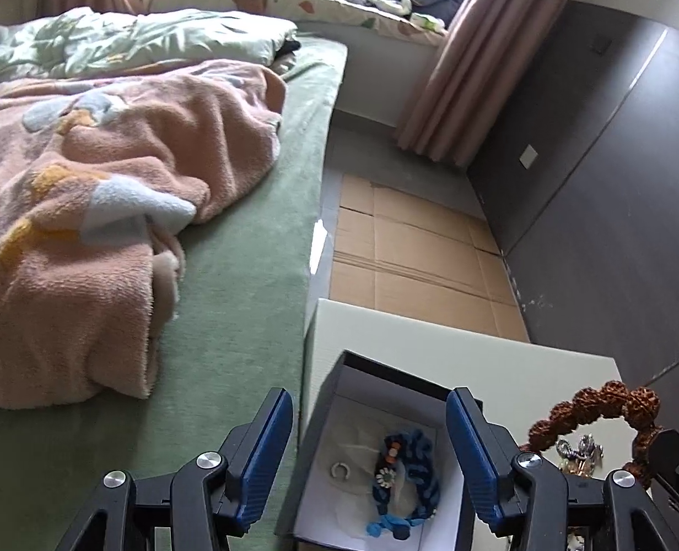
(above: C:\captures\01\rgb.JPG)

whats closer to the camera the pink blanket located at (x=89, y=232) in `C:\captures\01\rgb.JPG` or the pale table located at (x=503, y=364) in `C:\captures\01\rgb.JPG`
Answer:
pink blanket
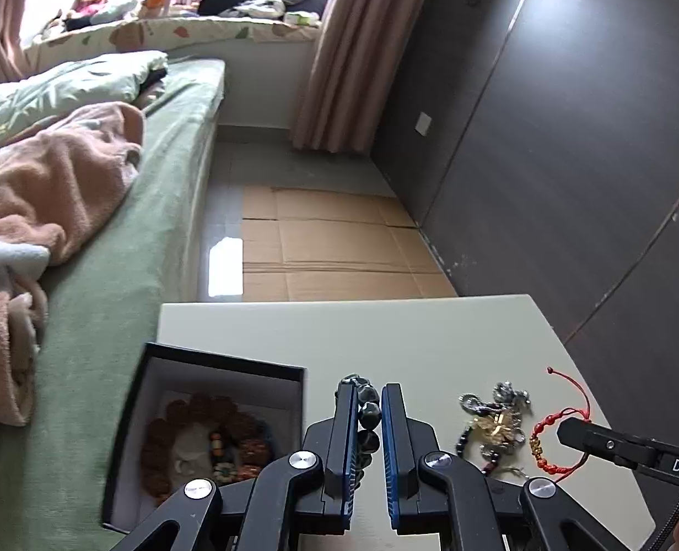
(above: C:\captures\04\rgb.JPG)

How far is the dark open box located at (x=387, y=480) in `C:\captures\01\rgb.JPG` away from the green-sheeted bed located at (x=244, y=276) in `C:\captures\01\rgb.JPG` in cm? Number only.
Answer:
20.0
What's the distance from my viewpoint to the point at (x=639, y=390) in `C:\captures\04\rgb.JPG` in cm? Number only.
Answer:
45.6
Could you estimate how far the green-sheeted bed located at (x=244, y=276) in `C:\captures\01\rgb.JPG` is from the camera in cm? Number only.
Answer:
28.9
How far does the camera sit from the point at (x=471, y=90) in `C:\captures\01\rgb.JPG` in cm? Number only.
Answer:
126.7
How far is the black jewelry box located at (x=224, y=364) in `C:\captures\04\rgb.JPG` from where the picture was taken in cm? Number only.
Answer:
19.4
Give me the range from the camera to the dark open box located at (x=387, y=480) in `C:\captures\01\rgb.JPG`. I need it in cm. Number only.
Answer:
18.7
